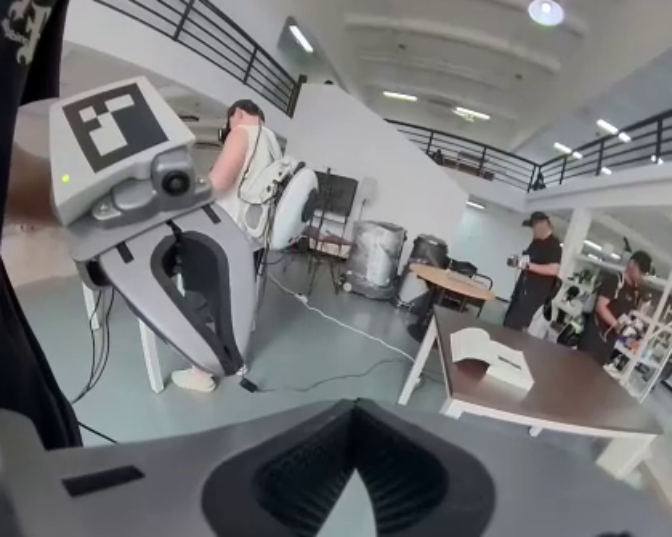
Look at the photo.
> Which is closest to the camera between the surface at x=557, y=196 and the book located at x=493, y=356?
The book located at x=493, y=356.
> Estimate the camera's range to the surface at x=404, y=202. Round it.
15 feet.
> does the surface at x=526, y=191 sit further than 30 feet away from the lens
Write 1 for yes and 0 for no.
0
